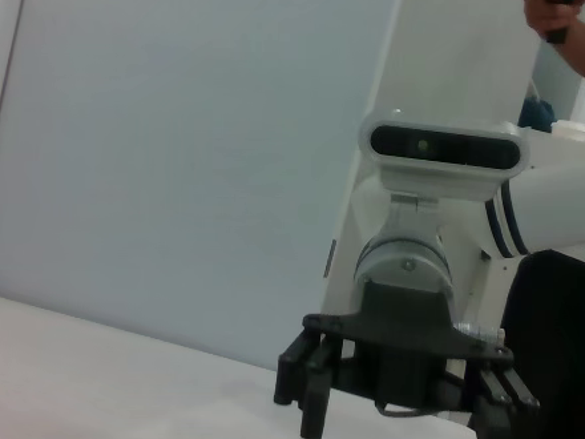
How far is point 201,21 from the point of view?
2.909 ft

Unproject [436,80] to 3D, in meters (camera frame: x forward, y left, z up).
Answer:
(1.816, -0.325, 0.314)

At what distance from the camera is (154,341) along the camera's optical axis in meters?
0.91

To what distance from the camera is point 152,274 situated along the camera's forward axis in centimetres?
91.7

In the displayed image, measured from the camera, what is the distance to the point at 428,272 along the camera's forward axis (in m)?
0.52

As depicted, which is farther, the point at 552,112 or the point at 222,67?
the point at 552,112

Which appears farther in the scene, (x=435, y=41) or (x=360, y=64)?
(x=435, y=41)

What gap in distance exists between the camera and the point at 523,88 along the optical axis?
181.4 cm

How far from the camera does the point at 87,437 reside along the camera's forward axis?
634 millimetres

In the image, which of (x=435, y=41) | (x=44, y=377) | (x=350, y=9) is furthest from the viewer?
(x=435, y=41)

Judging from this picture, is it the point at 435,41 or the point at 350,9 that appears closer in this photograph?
the point at 350,9

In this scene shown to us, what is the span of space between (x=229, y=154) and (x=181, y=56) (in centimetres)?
12.2

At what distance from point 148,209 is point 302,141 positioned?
0.624 feet

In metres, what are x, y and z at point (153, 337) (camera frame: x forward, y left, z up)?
(0.920, 0.157, -0.133)

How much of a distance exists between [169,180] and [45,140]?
0.486 feet

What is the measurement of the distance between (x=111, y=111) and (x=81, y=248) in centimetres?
15.9

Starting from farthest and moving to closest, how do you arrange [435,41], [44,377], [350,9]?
1. [435,41]
2. [350,9]
3. [44,377]

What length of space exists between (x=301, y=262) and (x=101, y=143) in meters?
0.26

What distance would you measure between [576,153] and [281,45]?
3.499ft

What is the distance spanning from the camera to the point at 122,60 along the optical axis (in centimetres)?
90.0

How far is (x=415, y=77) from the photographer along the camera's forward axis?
1.82 metres

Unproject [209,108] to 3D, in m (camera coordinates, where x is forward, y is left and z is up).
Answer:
(0.896, 0.093, 0.124)

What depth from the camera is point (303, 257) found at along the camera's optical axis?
2.955 ft
